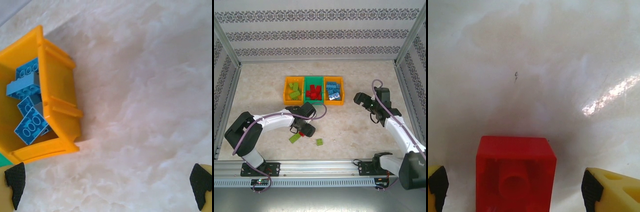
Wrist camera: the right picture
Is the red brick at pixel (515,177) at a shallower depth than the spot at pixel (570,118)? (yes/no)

Yes.

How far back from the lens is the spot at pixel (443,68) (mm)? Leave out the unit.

84

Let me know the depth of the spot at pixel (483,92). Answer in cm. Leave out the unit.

9.0

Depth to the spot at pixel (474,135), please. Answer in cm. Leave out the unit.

9.4

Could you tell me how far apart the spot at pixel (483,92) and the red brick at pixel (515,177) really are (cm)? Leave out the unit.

4.1

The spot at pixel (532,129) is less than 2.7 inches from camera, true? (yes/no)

No.

